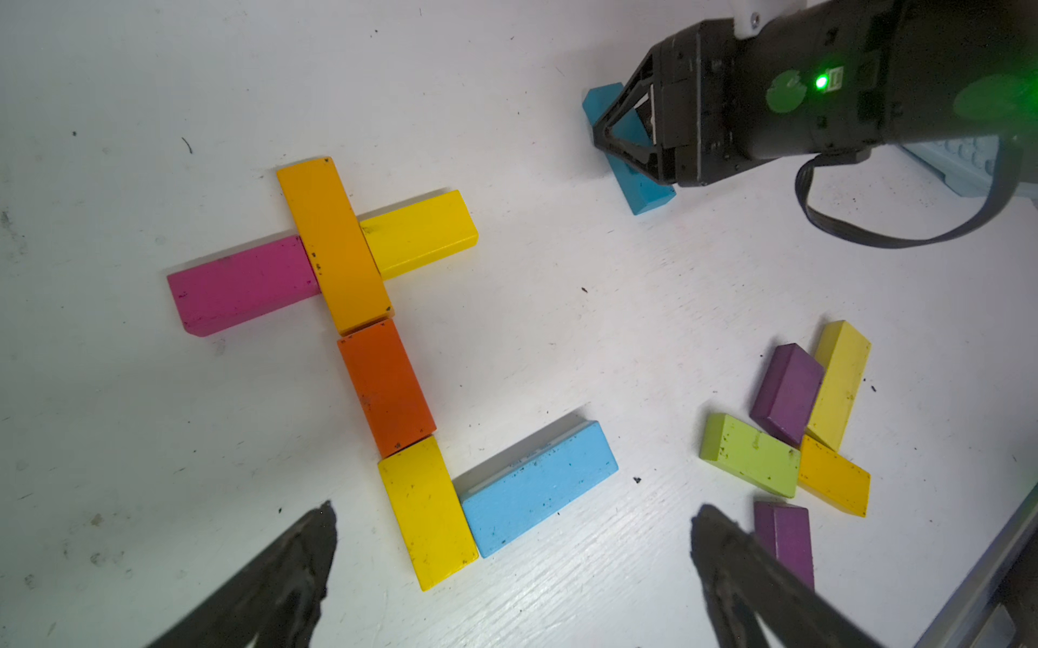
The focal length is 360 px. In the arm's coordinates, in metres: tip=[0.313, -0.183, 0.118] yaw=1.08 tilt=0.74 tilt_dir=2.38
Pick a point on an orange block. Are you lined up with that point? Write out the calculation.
Orange block: at (388, 387)
Spot straight below the gripper: (466, 468)
Offset right in the image ≈ -0.042 m
Offset up in the image ≈ 0.040 m
Image right, in the arm's axes = (cos(yaw), sin(yaw)) = (cos(1.08), sin(1.08)) = (0.471, 0.882)
Image up, in the arm's axes = (-sin(yaw), cos(yaw)) = (-0.882, 0.471)
Move = offset right × image right + offset up × image up = -0.042 × (0.471, 0.882) + 0.040 × (-0.882, 0.471) = (-0.055, -0.018) m
Target = tip + move = (0.313, -0.183) + (-0.055, -0.018) = (0.258, -0.201) m
Distance to move = √((-0.055)² + (-0.018)²) = 0.058 m
Lined up (within 0.02 m)? 0.058 ≥ 0.02, so no
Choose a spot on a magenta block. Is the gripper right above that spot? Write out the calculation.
Magenta block: at (241, 283)
Spot straight below the gripper: (466, 468)
Offset right in the image ≈ -0.114 m
Offset up in the image ≈ 0.086 m
Image right, in the arm's axes = (cos(yaw), sin(yaw)) = (cos(1.08), sin(1.08)) = (0.471, 0.882)
Image up, in the arm's axes = (-sin(yaw), cos(yaw)) = (-0.882, 0.471)
Move = offset right × image right + offset up × image up = -0.114 × (0.471, 0.882) + 0.086 × (-0.882, 0.471) = (-0.130, -0.060) m
Target = tip + move = (0.313, -0.183) + (-0.130, -0.060) = (0.183, -0.243) m
Distance to move = √((-0.130)² + (-0.060)²) = 0.143 m
Lined up (within 0.02 m)? 0.143 ≥ 0.02, so no
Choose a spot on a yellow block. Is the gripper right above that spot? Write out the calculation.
Yellow block: at (419, 234)
Spot straight below the gripper: (466, 468)
Offset right in the image ≈ -0.031 m
Offset up in the image ≈ 0.120 m
Image right, in the arm's axes = (cos(yaw), sin(yaw)) = (cos(1.08), sin(1.08)) = (0.471, 0.882)
Image up, in the arm's axes = (-sin(yaw), cos(yaw)) = (-0.882, 0.471)
Move = offset right × image right + offset up × image up = -0.031 × (0.471, 0.882) + 0.120 × (-0.882, 0.471) = (-0.120, 0.029) m
Target = tip + move = (0.313, -0.183) + (-0.120, 0.029) = (0.193, -0.154) m
Distance to move = √((-0.120)² + 0.029²) = 0.123 m
Lined up (within 0.02 m)? 0.123 ≥ 0.02, so no
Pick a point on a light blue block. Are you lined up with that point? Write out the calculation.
Light blue block: at (539, 488)
Spot straight below the gripper: (466, 468)
Offset right in the image ≈ 0.037 m
Offset up in the image ≈ -0.008 m
Image right, in the arm's axes = (cos(yaw), sin(yaw)) = (cos(1.08), sin(1.08)) = (0.471, 0.882)
Image up, in the arm's axes = (-sin(yaw), cos(yaw)) = (-0.882, 0.471)
Move = offset right × image right + offset up × image up = 0.037 × (0.471, 0.882) + (-0.008) × (-0.882, 0.471) = (0.024, 0.029) m
Target = tip + move = (0.313, -0.183) + (0.024, 0.029) = (0.337, -0.154) m
Distance to move = √(0.024² + 0.029²) = 0.038 m
Lined up (within 0.02 m)? 0.038 ≥ 0.02, so no
